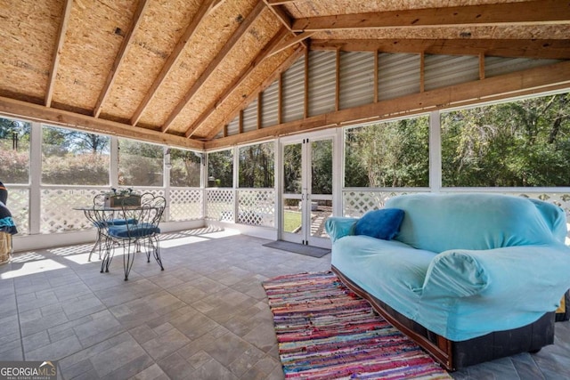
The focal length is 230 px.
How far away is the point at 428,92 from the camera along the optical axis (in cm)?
331

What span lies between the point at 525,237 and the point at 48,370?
310cm

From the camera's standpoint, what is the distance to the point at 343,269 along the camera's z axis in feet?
7.54

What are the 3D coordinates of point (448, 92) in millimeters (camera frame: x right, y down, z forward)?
(2266, -1346, 3180)

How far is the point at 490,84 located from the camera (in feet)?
9.51

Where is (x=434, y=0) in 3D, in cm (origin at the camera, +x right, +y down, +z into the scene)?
(168, -213, 258)

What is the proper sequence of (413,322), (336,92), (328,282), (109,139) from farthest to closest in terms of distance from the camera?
(109,139) > (336,92) > (328,282) > (413,322)

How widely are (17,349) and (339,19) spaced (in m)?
4.72

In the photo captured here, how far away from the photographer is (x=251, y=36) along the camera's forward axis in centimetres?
405

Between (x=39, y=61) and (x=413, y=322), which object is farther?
(x=39, y=61)

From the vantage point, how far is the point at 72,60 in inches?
139

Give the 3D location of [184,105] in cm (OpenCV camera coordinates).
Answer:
(-212, -179, 484)

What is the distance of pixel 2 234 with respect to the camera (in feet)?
10.7

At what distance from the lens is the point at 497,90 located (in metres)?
2.86

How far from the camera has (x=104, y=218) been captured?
334 cm

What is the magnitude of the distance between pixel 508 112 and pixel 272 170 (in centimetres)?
413

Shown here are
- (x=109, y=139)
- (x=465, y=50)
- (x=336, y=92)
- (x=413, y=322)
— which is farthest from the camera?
(x=109, y=139)

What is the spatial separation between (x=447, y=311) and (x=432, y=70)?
344 centimetres

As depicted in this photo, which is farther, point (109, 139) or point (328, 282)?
point (109, 139)

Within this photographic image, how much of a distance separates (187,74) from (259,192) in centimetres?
280

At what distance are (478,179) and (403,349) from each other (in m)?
3.26

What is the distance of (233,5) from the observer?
3436 millimetres

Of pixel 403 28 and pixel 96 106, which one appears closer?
pixel 403 28
